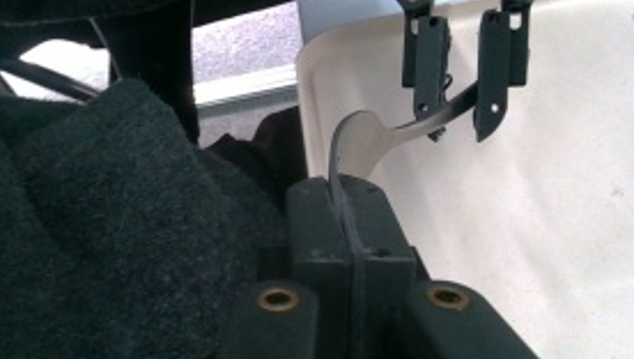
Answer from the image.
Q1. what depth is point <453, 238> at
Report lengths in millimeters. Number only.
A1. 226

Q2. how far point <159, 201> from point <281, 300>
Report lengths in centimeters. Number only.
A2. 18.0

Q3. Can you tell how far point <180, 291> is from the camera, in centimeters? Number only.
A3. 20.9

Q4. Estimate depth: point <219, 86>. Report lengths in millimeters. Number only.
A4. 1468

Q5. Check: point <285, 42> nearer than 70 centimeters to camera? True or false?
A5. False

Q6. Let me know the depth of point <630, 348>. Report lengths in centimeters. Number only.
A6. 18.5

